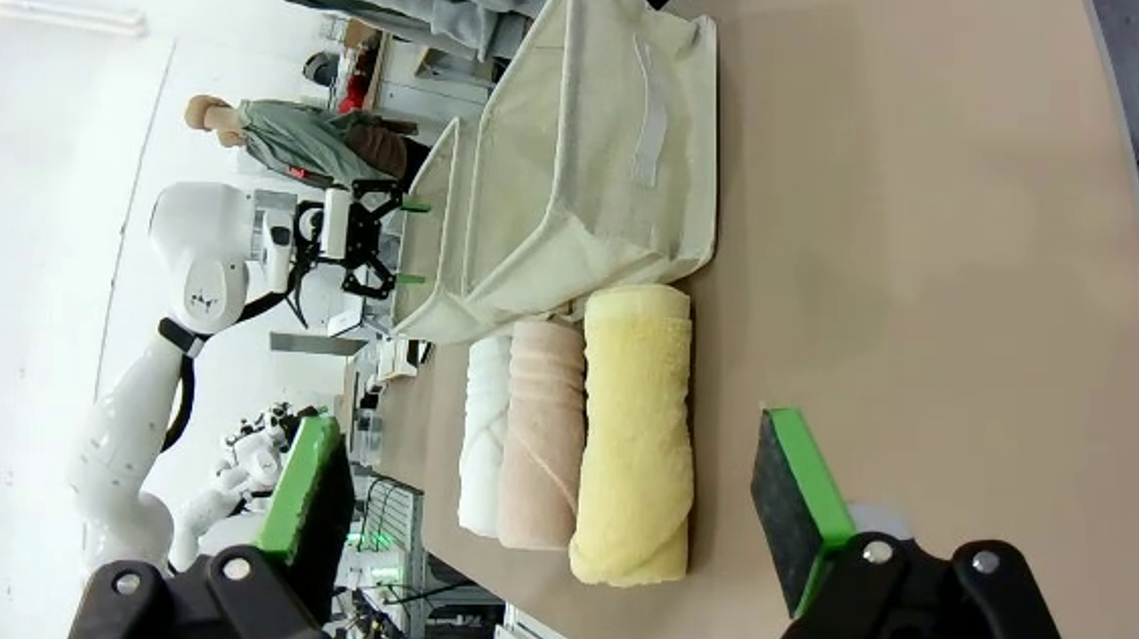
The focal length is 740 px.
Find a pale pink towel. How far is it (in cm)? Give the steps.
Position in the image: (545, 419)
Edges: (534, 548), (554, 324)
Apparent size = √((554 - 534)² + (548 - 324)²) = 225 px
Physical size ≈ 20.6 cm
Depth = focal length × physical size / apparent size = 740 × 20.6 / 225 = 67.8 cm
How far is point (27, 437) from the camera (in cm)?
365.7
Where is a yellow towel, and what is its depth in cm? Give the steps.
Position in the image: (638, 468)
Edges: (628, 586), (646, 287)
Apparent size = √((646 - 628)² + (586 - 287)²) = 300 px
Physical size ≈ 21.0 cm
Depth = focal length × physical size / apparent size = 740 × 21.0 / 300 = 51.8 cm
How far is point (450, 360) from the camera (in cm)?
120.5
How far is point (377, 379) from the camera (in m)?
3.10
